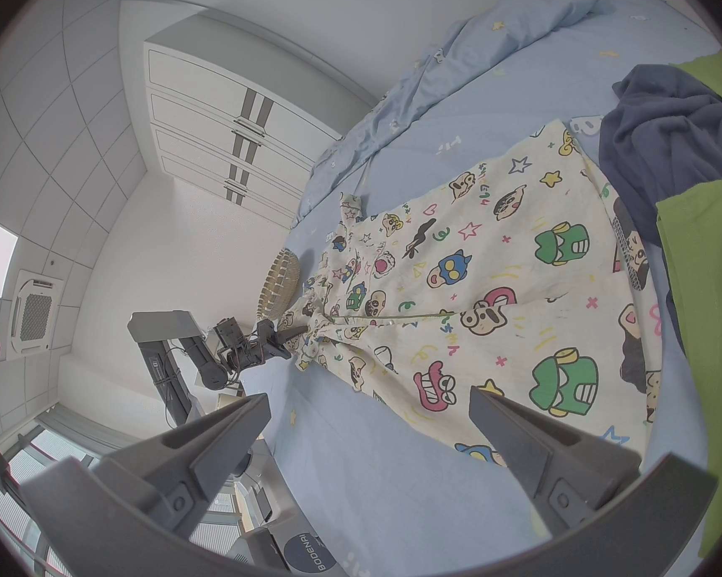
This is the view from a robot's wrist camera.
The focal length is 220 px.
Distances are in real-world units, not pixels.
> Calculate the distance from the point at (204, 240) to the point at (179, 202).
54.6 cm
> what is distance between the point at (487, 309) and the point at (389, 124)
60.8 cm
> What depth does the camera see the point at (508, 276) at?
17.2 cm
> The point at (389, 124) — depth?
52.7 cm
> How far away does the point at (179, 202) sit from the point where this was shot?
196.3 cm
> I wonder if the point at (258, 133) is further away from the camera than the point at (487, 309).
yes
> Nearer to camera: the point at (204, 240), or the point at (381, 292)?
the point at (381, 292)
